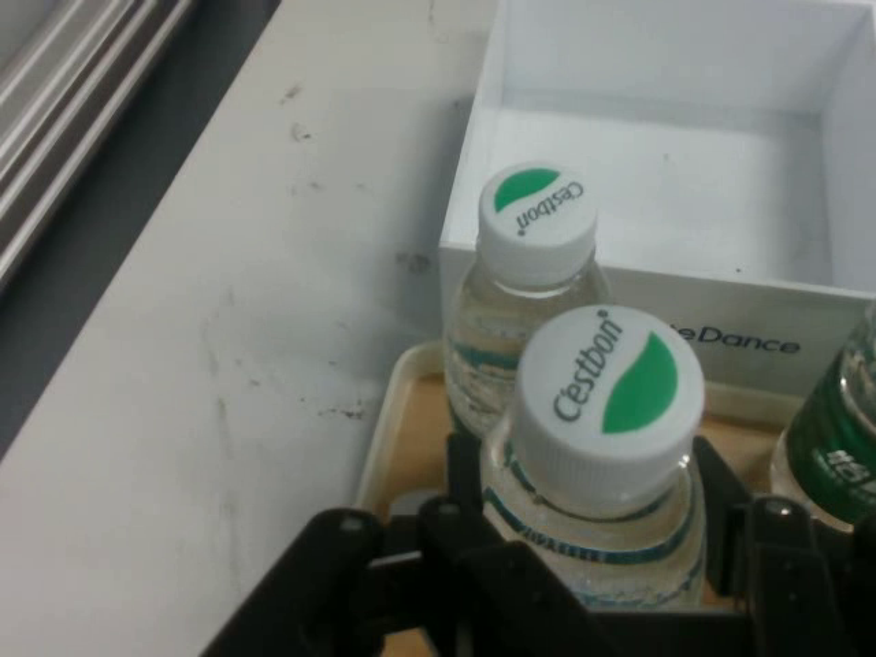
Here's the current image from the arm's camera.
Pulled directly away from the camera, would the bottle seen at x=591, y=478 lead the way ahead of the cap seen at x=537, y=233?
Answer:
no
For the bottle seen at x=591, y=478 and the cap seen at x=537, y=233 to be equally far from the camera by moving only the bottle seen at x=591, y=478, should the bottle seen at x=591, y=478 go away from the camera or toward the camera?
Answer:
away from the camera
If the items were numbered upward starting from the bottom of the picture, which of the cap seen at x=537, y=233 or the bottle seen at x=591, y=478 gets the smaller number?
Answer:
the bottle
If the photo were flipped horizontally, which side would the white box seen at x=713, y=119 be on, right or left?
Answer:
left
